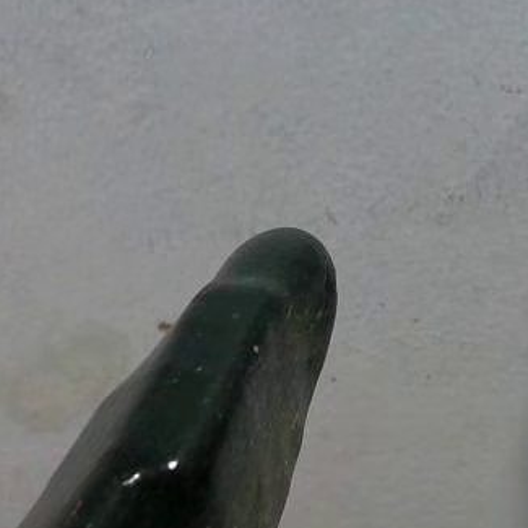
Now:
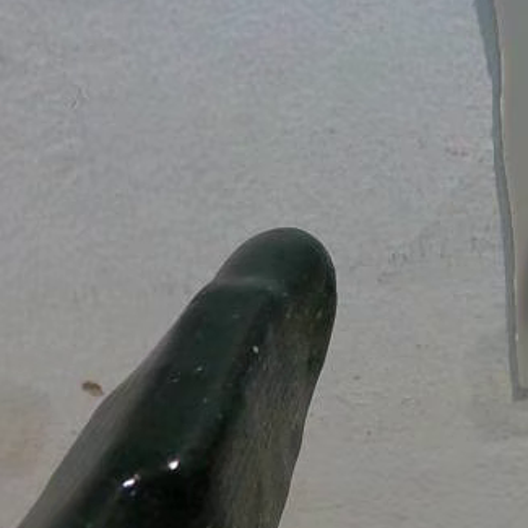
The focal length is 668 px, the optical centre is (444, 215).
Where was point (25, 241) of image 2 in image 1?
[104, 186]
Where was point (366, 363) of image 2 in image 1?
[425, 305]
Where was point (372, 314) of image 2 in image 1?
[431, 256]
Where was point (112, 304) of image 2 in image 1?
[184, 247]
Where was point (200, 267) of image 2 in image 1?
[265, 210]
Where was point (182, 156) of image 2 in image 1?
[246, 101]
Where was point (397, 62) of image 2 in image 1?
[450, 0]
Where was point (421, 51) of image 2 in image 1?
out of view
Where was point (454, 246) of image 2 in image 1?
[510, 186]
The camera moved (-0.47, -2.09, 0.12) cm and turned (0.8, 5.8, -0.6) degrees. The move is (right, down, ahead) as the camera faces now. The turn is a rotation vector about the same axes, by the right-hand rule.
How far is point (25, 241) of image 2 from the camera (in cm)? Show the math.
Match in image 1: (104, 186)
Lens distortion: small
Corrected for the turn = (104, 186) rotated by (-0.8, -5.8, 0.6) degrees = (14, 190)
Disparity in y = 190 − 241 = -51 px
Pixels from centre = 190 − 215 = -25 px
Depth = (focal length × move down − pixels from centre × move ahead) ÷ disparity = (668 × (-2.09) − (-25) × 0.12) ÷ (-51) = (-1396.12 − (-3)) ÷ (-51) = -1393.12 ÷ (-51) = 27.3 cm
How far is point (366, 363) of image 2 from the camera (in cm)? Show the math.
Match in image 1: (425, 305)
Lens distortion: small
Corrected for the turn = (425, 305) rotated by (-0.8, -5.8, 0.6) degrees = (356, 315)
Disparity in y = 315 − 363 = -48 px
Pixels from centre = 315 − 215 = 100 px
Depth = (focal length × move down − pixels from centre × move ahead) ÷ disparity = (668 × (-2.09) − 100 × 0.12) ÷ (-48) = (-1396.12 − 12) ÷ (-48) = -1408.12 ÷ (-48) = 29.3 cm
